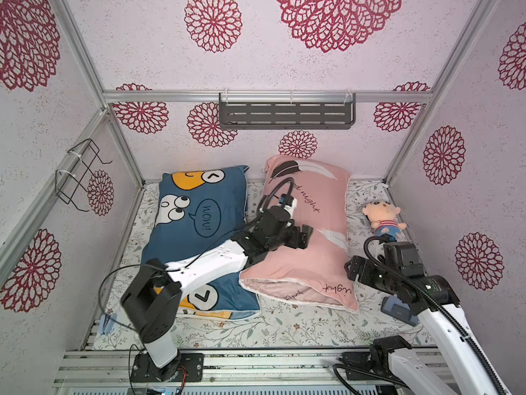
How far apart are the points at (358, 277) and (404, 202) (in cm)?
66.2
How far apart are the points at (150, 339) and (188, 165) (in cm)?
86.3
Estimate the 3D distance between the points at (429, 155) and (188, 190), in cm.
96.3
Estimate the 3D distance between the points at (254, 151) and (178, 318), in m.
0.73
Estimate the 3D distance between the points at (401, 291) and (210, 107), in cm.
85.6
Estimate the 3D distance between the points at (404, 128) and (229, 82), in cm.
73.2
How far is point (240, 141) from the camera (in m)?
1.13
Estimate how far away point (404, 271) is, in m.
0.56
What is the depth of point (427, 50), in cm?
85.5
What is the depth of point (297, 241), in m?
0.73
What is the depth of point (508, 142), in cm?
70.4
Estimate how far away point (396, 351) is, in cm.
64.4
